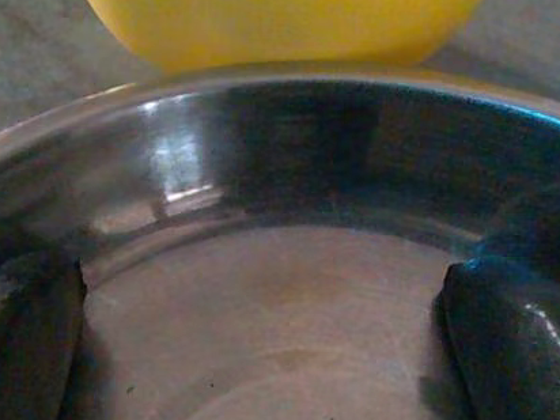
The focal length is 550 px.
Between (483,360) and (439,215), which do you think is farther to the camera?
(439,215)

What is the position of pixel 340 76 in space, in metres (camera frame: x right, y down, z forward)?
(0.010, -0.024, 0.099)

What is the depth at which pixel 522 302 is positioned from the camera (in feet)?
0.239

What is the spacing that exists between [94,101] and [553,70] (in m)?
0.132

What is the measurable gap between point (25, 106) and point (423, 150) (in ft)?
0.323

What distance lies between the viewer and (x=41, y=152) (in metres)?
0.093

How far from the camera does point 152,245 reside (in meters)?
0.106

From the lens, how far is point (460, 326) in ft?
0.301

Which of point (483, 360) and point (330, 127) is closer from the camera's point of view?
point (483, 360)

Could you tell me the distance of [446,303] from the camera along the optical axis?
101 mm

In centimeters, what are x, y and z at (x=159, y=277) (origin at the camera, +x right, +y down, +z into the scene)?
(-2.3, 1.3, 10.4)

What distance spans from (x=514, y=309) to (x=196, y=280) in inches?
2.22

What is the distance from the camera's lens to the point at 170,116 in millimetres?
100

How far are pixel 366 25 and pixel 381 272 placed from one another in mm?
48

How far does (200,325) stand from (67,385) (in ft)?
0.083

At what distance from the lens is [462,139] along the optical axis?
10.2 cm

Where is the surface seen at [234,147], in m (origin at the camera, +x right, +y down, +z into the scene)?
(-0.009, -0.012, 0.106)

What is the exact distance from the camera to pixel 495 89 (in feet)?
0.333

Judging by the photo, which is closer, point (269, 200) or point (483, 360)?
point (483, 360)

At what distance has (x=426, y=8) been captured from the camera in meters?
0.110

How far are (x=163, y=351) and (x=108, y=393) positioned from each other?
0.47 inches
